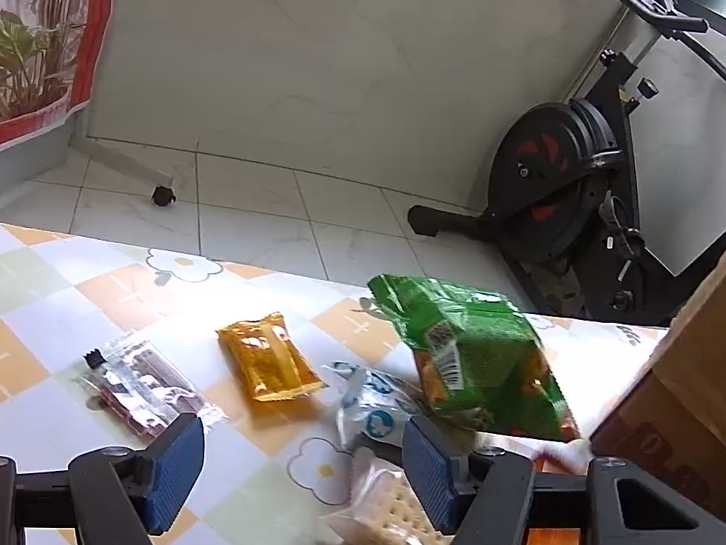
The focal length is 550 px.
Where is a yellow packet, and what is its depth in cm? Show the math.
Location: (267, 358)
Endpoints: (237, 375), (295, 346)
Span in the image = sqrt((295 - 237)^2 + (375 - 346)^2) = 65 px
True span: about 3.8 cm
Depth = focal length * true span / span in the image = 550 * 3.8 / 65 = 32.2 cm
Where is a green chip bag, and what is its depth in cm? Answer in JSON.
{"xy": [474, 365], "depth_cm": 28.5}
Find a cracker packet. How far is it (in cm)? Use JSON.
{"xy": [385, 524], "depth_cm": 24.2}
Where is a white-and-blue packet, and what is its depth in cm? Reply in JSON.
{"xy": [374, 409], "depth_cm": 27.8}
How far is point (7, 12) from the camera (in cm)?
77.5
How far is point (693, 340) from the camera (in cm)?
28.8
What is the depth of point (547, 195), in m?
1.35
